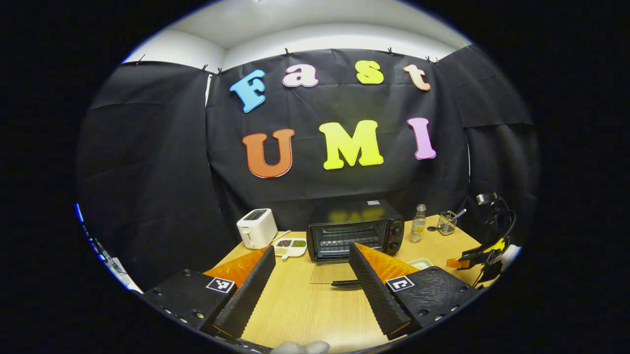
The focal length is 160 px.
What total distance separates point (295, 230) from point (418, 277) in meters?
0.853

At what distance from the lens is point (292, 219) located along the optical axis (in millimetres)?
850

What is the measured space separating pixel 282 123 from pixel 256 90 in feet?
1.143

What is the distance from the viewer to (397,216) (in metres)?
0.431

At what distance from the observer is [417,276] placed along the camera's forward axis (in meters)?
0.064

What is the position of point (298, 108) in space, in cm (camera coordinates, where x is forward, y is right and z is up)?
(81.6, -9.1, 46.5)

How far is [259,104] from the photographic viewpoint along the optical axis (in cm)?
82.2

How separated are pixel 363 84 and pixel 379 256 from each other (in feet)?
3.375

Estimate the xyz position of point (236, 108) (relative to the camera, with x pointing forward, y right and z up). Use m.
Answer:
(0.818, -0.496, 0.516)

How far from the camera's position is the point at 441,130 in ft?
2.365

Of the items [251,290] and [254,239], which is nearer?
[251,290]

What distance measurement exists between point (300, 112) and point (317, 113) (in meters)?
0.099

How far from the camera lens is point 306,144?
827 millimetres

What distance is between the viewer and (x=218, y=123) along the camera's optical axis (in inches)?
30.60

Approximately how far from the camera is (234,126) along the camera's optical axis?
2.673 feet

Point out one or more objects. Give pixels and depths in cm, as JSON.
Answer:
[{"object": "white toaster", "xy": [256, 227], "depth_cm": 57.9}, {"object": "black electric oven", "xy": [354, 231], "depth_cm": 61.2}, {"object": "door handle", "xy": [346, 283], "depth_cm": 34.6}]

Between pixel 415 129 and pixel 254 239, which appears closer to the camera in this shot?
pixel 254 239

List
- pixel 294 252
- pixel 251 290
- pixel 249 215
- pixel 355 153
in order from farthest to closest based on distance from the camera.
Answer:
pixel 355 153
pixel 249 215
pixel 294 252
pixel 251 290
